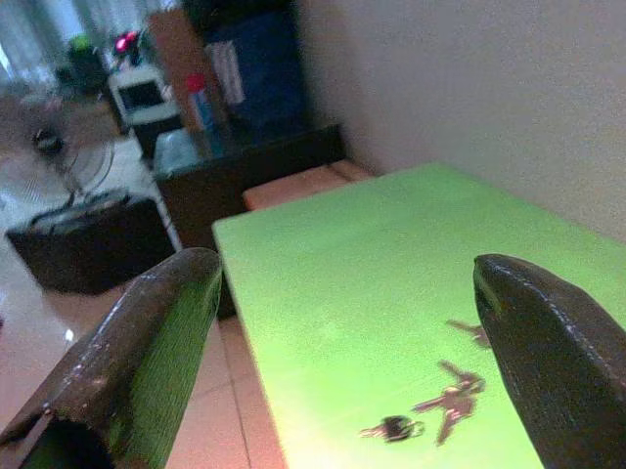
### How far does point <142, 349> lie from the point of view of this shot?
Approximately 6.4 centimeters.

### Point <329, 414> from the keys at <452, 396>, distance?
roughly 10.9 centimeters

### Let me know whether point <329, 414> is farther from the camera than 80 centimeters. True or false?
false

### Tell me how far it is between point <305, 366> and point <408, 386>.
~10.3 centimeters

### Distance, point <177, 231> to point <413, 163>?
About 62.5 centimeters, straight-line.

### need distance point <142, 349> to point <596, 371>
I'd say 7.2 centimeters.

